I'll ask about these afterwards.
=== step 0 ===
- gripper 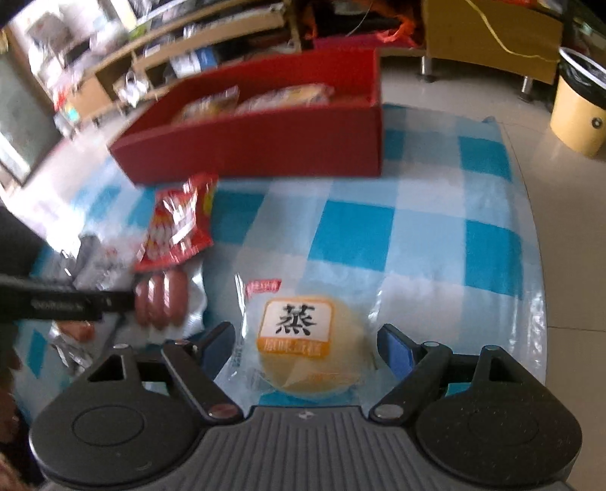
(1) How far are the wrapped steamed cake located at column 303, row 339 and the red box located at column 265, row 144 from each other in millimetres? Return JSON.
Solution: {"value_mm": 159}
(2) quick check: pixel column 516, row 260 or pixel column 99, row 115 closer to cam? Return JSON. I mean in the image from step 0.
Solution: {"value": "pixel column 516, row 260"}
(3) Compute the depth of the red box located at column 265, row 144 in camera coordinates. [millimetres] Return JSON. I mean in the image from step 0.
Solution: {"value_mm": 213}
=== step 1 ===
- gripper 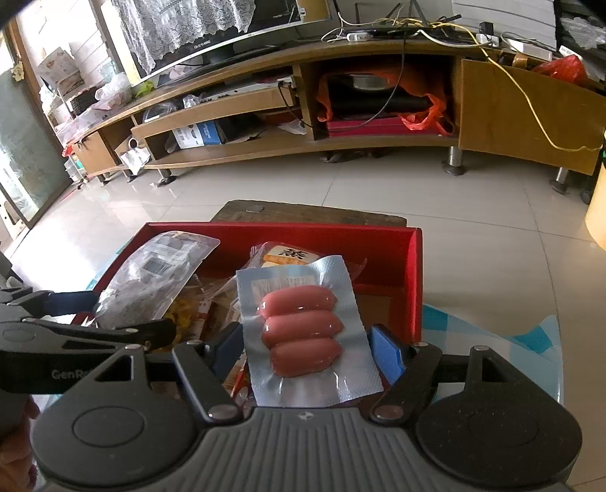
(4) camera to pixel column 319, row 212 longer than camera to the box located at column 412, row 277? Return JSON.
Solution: {"value": true}
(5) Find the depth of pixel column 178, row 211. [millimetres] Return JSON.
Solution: {"value_mm": 905}
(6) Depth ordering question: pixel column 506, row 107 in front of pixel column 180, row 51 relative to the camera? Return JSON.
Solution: {"value": true}
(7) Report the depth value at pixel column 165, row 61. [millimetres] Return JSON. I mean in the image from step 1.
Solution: {"value_mm": 785}
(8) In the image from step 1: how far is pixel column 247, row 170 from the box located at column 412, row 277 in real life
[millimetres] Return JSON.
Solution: {"value_mm": 894}
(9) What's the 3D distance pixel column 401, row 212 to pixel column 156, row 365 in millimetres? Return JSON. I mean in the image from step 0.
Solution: {"value_mm": 187}
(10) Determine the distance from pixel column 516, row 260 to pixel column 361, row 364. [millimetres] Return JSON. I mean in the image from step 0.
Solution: {"value_mm": 143}
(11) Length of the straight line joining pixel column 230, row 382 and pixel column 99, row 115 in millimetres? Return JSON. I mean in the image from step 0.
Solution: {"value_mm": 2023}
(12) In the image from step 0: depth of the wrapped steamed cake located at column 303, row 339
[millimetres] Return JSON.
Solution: {"value_mm": 130}
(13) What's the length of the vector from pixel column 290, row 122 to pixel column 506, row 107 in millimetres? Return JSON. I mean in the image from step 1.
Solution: {"value_mm": 664}
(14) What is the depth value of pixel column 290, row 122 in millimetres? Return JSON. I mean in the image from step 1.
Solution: {"value_mm": 860}
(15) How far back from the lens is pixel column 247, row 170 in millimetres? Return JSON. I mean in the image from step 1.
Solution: {"value_mm": 958}
